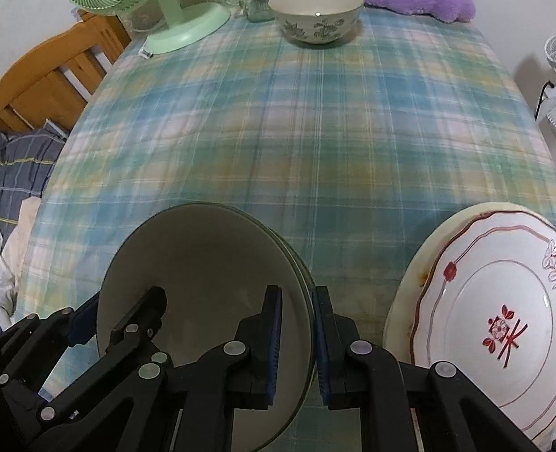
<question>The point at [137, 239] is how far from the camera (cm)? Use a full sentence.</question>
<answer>Relative to the camera, the point at [137, 239] sits at a depth of 14 cm.</answer>
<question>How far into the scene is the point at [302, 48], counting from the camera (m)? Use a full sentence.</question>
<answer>The depth of the point at [302, 48] is 0.32 m.</answer>
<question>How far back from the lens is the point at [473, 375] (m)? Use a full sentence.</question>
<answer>The point at [473, 375] is at a depth of 0.14 m.</answer>
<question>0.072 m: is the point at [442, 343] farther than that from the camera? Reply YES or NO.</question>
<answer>YES</answer>
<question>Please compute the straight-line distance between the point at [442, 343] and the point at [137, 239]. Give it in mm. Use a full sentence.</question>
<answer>The distance separating the point at [442, 343] and the point at [137, 239] is roughly 197 mm.</answer>
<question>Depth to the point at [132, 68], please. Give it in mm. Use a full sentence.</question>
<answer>Relative to the camera, the point at [132, 68] sits at a depth of 384 mm.</answer>
